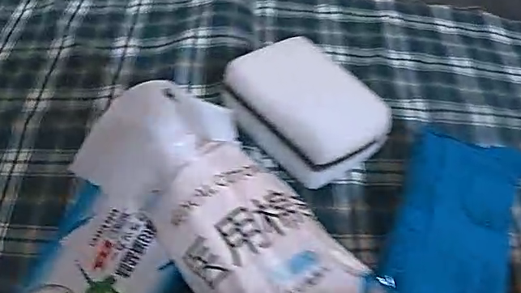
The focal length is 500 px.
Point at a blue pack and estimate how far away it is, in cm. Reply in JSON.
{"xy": [451, 236], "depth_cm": 17.9}
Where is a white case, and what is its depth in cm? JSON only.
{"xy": [307, 112], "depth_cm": 19.7}
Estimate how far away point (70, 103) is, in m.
0.222
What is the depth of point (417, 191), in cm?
19.1
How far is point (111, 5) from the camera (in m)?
0.268
